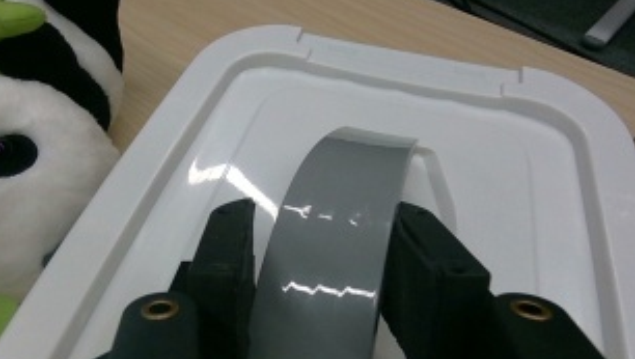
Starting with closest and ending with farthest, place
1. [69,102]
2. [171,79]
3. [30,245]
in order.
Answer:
[30,245] < [69,102] < [171,79]

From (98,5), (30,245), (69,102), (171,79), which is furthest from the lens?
(171,79)

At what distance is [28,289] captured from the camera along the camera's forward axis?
0.21 meters

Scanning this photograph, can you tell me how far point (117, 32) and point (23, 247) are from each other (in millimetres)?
174

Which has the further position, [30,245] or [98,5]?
[98,5]

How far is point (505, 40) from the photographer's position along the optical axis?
1.464ft

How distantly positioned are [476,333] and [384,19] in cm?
42.3

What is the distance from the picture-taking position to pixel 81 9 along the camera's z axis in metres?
0.28

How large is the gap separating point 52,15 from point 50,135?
10.6 cm

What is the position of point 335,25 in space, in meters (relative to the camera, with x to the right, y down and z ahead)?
(0.016, -0.147, 0.445)

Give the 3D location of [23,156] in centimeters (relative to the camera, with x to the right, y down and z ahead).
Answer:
(-14.1, -1.1, 20.5)

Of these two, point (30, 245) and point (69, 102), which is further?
point (69, 102)

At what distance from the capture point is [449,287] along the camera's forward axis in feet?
0.24

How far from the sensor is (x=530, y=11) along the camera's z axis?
1.68 m

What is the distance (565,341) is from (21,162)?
226 mm

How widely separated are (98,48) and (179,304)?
26.8cm

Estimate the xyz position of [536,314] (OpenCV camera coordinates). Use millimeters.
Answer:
(34, 21, 72)

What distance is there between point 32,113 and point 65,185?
0.04 m

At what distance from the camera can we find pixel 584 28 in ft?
5.37

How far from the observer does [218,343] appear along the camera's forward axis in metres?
0.07

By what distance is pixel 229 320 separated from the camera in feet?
0.24

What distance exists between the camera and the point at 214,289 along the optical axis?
0.236 ft
